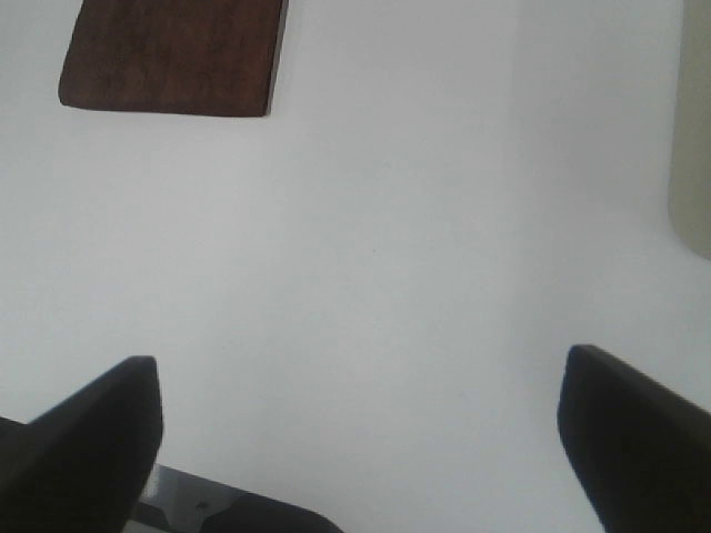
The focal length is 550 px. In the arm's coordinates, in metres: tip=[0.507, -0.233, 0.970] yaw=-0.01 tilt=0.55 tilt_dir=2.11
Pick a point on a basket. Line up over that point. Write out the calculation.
Basket: at (691, 144)
Spot straight below the gripper: (458, 333)
Gap right in the picture: about 0.125 m
Gap up in the picture: about 0.103 m
Picture right, in the arm's axes = (cos(yaw), sin(yaw)) = (cos(-0.01), sin(-0.01)) = (1.000, -0.010)
Picture up, in the arm's axes = (-sin(yaw), cos(yaw)) = (0.010, 1.000)
Move = gap right * picture right + gap up * picture up = 0.125 * (1.000, -0.010) + 0.103 * (0.010, 1.000) = (0.126, 0.102) m
Target = tip + move = (0.507, -0.233) + (0.126, 0.102) = (0.633, -0.131) m
Length of the move = sqrt(0.126^2 + 0.102^2) = 0.162 m
Lined up before the move (within 0.02 m)? 0.162 >= 0.02, so no
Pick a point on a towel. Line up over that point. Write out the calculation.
Towel: at (171, 56)
Spot straight below the gripper: (458, 333)
Gap right in the picture: about -0.200 m
Gap up in the picture: about 0.194 m
Picture right, in the arm's axes = (cos(yaw), sin(yaw)) = (cos(-0.01), sin(-0.01)) = (1.000, -0.010)
Picture up, in the arm's axes = (-sin(yaw), cos(yaw)) = (0.010, 1.000)
Move = gap right * picture right + gap up * picture up = -0.200 * (1.000, -0.010) + 0.194 * (0.010, 1.000) = (-0.198, 0.196) m
Target = tip + move = (0.507, -0.233) + (-0.198, 0.196) = (0.309, -0.037) m
Length of the move = sqrt((-0.198)^2 + 0.196^2) = 0.279 m
Lined up before the move (within 0.02 m)? 0.279 >= 0.02, so no
